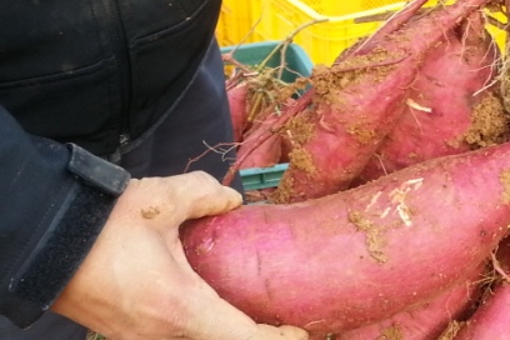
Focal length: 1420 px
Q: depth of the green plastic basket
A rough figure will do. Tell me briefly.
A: Somewhere near 2182 millimeters.
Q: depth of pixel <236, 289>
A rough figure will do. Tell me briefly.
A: Close to 1149 millimeters.
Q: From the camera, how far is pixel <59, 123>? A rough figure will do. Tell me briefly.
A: The depth is 1193 millimeters.
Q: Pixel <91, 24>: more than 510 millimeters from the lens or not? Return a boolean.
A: True
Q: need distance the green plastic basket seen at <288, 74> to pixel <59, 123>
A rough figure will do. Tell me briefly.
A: Straight line: 1016 millimeters.
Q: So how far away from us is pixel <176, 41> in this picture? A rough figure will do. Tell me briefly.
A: That's 1214 millimeters.
